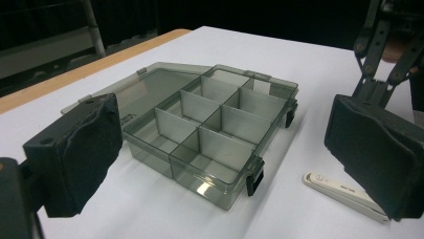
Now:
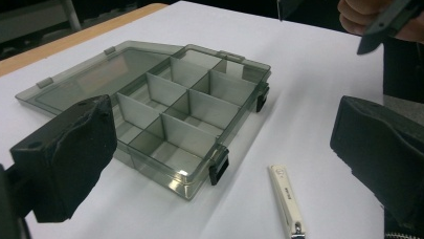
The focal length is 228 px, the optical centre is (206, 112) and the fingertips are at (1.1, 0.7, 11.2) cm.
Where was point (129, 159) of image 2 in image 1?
[168, 169]
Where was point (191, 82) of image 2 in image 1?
[221, 99]
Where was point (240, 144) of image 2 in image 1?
[272, 158]
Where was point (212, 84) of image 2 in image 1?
[241, 101]
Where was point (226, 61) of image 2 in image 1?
[254, 79]
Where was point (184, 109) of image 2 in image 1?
[216, 124]
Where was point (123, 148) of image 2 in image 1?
[164, 157]
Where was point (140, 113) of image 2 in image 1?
[176, 127]
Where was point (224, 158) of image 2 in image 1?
[260, 169]
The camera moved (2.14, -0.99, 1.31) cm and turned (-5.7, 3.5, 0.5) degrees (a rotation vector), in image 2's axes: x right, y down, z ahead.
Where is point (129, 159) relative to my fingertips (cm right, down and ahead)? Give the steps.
Match in image 1: (168, 169)
Lens distortion: small
Corrected for the turn = (168, 169) rotated by (5.7, -3.5, -0.5) degrees = (155, 146)
Parallax in x = 155 − 129 = 26 px
Pixels from centre = 155 − 206 = -51 px
Depth = (focal length × move right − pixels from centre × move ahead) / parallax = (228 × 2.14 − (-51) × 1.31) / 26 = (487.92 − (-66.81)) / 26 = 554.73 / 26 = 21.3 cm
Right of the camera = (x − centre x) × depth / focal length = (129 − 206) × 21.3 / 228 = -7.2 cm
Down from the camera = (y − centre y) × depth / focal length = (159 − 112) × 21.3 / 228 = 4.4 cm
Offset = (right, down, depth) − fingertips = (-7.2, 4.4, 21.3) − (1.1, 0.7, 11.2) = (-8.3, 3.7, 10.1) cm
If I closed now, would that point be between the fingertips? no
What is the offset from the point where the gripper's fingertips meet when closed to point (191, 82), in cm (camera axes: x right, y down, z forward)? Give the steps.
Match in image 1: (221, 99)
Lens distortion: small
Corrected for the turn = (221, 99) rotated by (5.7, -3.5, -0.5) degrees = (207, 76)
Parallax in x = 207 − 191 = 16 px
Pixels from centre = 207 − 206 = 1 px
Depth = (focal length × move right − pixels from centre × move ahead) / parallax = (228 × 2.14 − 1 × 1.31) / 16 = (487.92 − 1.31) / 16 = 486.61 / 16 = 30.4 cm
Right of the camera = (x − centre x) × depth / focal length = (191 − 206) × 30.4 / 228 = -2.0 cm
Down from the camera = (y − centre y) × depth / focal length = (82 − 112) × 30.4 / 228 = -4.0 cm
Offset = (right, down, depth) − fingertips = (-2.0, -4.0, 30.4) − (1.1, 0.7, 11.2) = (-3.1, -4.7, 19.2) cm
If I closed now, would that point be between the fingertips? no
